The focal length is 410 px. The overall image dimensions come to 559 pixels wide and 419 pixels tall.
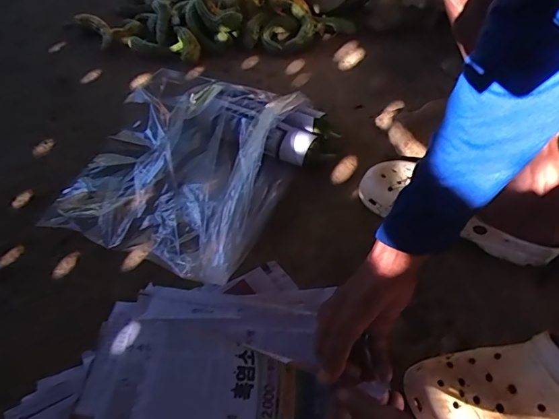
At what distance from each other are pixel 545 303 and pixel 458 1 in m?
0.360

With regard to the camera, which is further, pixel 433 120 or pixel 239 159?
pixel 433 120

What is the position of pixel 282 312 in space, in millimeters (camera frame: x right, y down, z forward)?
(4, 126, 501)

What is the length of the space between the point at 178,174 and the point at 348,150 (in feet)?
0.879

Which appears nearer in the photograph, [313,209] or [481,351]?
[481,351]

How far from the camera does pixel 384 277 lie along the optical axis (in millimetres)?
381

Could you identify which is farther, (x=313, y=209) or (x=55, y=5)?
(x=55, y=5)

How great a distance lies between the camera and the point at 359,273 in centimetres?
40.1

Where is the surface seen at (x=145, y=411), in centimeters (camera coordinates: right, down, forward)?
(-14.2, 21.3, 43.7)

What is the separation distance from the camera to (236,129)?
2.119ft

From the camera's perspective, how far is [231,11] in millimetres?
832

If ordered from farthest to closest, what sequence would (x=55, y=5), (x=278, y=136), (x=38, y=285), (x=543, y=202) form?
(x=55, y=5), (x=278, y=136), (x=38, y=285), (x=543, y=202)

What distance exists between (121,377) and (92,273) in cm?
15.3

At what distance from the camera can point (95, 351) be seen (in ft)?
1.571

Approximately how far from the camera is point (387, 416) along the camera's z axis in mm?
336

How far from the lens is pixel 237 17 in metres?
0.832

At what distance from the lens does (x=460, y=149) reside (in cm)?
33.2

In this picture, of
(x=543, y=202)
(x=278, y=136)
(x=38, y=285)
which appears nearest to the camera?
(x=543, y=202)

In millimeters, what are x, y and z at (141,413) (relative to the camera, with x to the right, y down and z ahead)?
(-146, 215, 435)

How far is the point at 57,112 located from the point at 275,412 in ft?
2.063

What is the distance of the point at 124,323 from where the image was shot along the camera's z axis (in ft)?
1.628

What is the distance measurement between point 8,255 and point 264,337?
376 millimetres

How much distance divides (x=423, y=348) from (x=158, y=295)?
32.6cm
